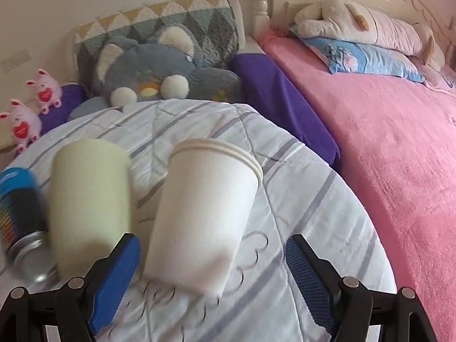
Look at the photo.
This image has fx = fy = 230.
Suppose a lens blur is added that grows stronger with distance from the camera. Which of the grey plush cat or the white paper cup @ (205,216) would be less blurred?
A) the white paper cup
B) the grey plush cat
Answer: A
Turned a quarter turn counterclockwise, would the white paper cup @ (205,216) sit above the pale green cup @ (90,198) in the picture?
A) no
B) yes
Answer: B
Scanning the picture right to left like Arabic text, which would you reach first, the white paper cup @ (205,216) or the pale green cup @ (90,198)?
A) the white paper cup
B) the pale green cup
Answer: A
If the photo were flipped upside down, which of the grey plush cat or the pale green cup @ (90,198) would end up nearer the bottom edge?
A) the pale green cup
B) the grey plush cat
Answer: B
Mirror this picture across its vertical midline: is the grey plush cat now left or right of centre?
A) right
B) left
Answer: A
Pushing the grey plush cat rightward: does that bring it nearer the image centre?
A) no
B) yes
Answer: B
